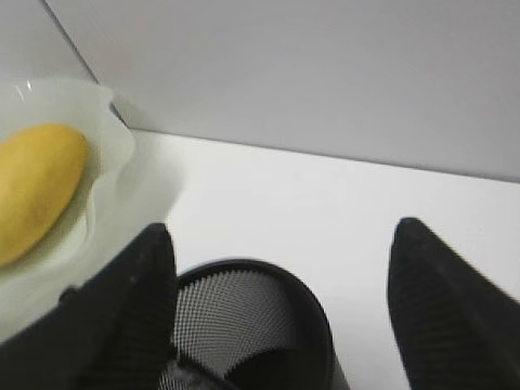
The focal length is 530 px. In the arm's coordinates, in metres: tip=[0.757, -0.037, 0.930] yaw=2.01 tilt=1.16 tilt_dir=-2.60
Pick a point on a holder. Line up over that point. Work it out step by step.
Holder: pixel (255, 347)
Spot straight below the gripper: (333, 369)
Error right in the image ≈ -0.045 m
Error up in the image ≈ 0.036 m
Image right, in the arm's axes = (cos(yaw), sin(yaw)) = (cos(2.01), sin(2.01)) = (-0.425, 0.905)
Image up, in the arm's axes = (-sin(yaw), cos(yaw)) = (-0.905, -0.425)
Move = error right × image right + error up × image up = -0.045 × (-0.425, 0.905) + 0.036 × (-0.905, -0.425) = (-0.013, -0.056) m
Target = tip + move = (0.757, -0.037) + (-0.013, -0.056) = (0.744, -0.093) m
Length of the move = √((-0.013)² + (-0.056)²) = 0.057 m
Lined up before the move (within 0.02 m)? 0.057 ≥ 0.02, so no
